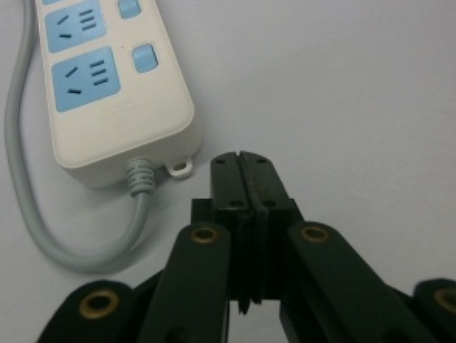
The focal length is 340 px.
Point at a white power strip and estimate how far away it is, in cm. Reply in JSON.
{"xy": [123, 117], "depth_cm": 16.1}
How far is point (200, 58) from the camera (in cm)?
20.9
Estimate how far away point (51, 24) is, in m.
0.197
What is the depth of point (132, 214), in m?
0.171
